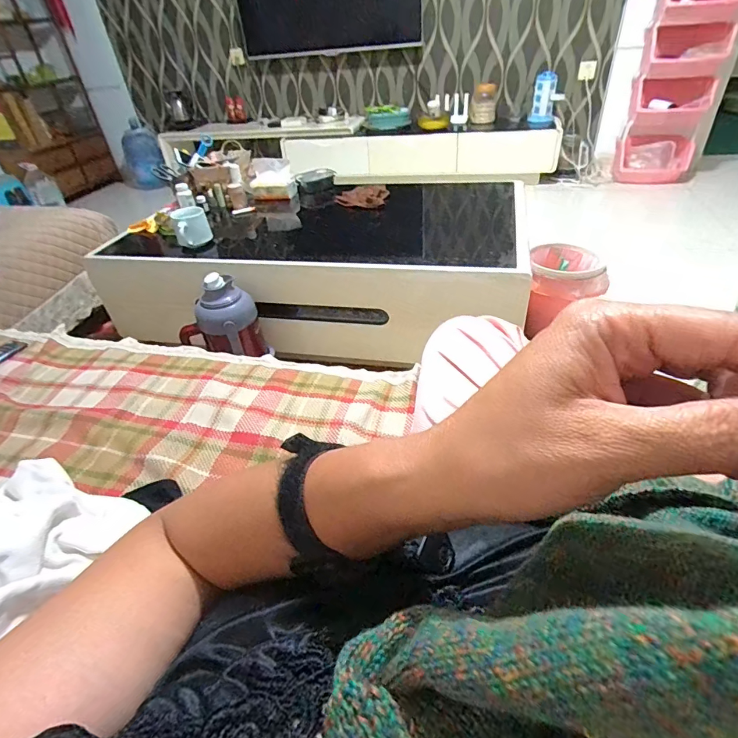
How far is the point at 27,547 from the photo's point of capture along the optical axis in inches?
14.71

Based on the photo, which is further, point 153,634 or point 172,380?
point 172,380

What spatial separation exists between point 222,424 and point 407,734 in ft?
1.886

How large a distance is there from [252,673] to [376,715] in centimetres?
6.5

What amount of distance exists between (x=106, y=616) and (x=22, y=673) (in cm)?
3.6

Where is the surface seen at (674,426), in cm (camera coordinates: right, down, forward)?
(8.6, 1.6, 12.3)

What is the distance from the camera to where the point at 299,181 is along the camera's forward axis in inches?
65.28

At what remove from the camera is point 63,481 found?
0.464 metres

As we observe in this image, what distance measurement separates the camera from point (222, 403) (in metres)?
0.692

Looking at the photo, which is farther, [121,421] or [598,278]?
[598,278]

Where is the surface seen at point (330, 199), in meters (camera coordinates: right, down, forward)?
(-0.140, -0.616, 1.587)

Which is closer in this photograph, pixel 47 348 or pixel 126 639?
pixel 126 639

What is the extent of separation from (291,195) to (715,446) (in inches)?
66.61

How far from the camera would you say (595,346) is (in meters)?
0.141

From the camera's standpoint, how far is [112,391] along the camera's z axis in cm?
73.4

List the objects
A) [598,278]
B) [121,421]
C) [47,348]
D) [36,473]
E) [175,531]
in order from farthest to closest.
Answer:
1. [598,278]
2. [47,348]
3. [121,421]
4. [36,473]
5. [175,531]

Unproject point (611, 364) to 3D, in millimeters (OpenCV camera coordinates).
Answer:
(78, -1, 141)

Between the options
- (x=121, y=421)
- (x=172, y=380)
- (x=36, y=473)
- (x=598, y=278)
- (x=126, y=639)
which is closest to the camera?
(x=126, y=639)

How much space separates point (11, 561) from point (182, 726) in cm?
30.0

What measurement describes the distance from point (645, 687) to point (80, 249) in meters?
1.863

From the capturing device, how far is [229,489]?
0.875 feet

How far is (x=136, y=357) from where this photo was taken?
0.820 metres

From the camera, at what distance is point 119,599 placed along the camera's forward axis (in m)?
0.225
